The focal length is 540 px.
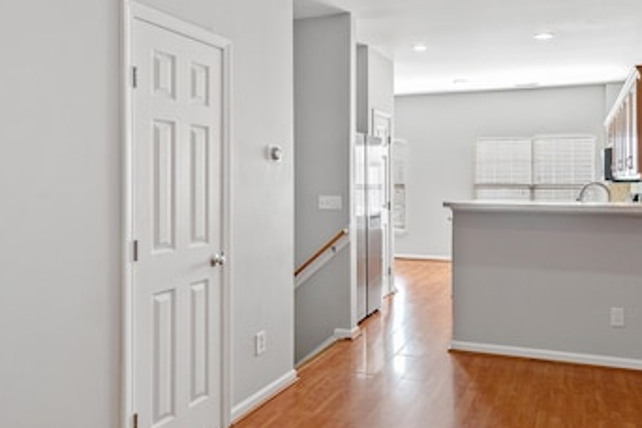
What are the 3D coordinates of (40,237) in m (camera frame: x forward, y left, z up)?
(2.14, 1.02, -0.07)

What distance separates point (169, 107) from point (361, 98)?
3.10m

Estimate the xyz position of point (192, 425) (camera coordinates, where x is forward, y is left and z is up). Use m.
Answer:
(2.97, 0.64, -1.06)

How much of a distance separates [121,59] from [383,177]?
390cm

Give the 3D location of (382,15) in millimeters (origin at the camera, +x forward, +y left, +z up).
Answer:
(4687, -558, 1786)

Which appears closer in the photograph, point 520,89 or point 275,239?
point 275,239

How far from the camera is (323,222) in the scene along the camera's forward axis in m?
4.98

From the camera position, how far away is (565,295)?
3.99 meters

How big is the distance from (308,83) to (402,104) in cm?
468

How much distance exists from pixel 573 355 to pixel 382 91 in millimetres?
3385

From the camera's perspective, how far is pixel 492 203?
4.21 metres

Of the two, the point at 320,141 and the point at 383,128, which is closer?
the point at 320,141

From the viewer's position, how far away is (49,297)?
2196mm

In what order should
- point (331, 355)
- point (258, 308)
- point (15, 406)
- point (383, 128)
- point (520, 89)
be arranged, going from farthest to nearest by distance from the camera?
point (520, 89) → point (383, 128) → point (331, 355) → point (258, 308) → point (15, 406)

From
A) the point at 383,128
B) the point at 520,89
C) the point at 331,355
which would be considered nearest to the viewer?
the point at 331,355

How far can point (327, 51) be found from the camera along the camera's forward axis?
4789mm

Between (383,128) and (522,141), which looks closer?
(383,128)

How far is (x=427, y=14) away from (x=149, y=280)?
3318 mm

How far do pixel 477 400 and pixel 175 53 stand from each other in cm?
270

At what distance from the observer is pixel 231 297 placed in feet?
10.5

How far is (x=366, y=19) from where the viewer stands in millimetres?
4830

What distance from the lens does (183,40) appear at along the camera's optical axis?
275cm

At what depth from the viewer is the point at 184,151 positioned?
2.83 metres
